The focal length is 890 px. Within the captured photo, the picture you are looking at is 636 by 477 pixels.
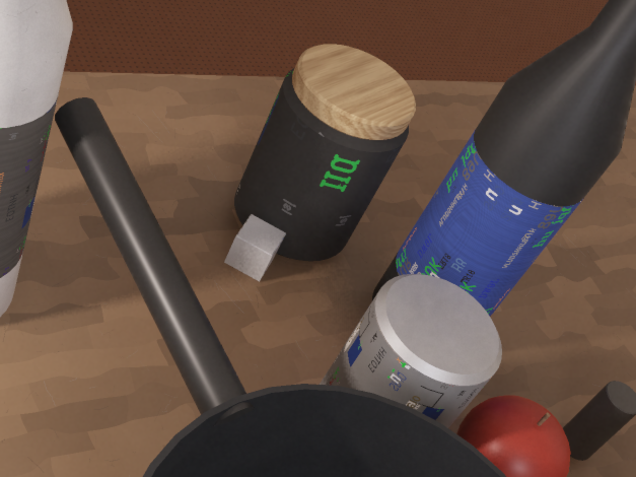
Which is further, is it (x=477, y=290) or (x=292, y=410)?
(x=477, y=290)

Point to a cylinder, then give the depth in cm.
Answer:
(601, 419), 56.9 cm

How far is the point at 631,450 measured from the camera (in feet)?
2.04

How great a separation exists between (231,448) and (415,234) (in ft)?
0.73

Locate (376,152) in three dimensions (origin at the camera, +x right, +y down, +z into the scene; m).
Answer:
(0.037, -0.054, 0.560)

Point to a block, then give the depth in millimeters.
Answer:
(255, 248), 583 millimeters

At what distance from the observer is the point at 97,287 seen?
54.5 cm

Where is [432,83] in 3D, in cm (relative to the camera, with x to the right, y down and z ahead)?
(11.2, -15.1, 87.3)

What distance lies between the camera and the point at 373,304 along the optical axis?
0.47 metres

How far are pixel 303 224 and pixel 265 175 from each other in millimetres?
42

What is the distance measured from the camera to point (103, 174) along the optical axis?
1.367 ft

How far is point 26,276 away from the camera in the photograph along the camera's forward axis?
0.53 m

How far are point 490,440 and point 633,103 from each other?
0.62 m

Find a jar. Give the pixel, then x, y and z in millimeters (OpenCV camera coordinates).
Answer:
[326, 149], at (5, -55, 555)

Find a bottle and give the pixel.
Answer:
(546, 138)

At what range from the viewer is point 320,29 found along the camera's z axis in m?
2.37

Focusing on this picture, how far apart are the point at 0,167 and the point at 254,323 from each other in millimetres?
213

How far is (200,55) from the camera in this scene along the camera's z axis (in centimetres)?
208.0

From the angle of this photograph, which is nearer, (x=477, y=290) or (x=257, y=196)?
(x=477, y=290)

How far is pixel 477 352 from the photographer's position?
46.6cm

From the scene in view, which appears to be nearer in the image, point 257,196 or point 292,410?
point 292,410
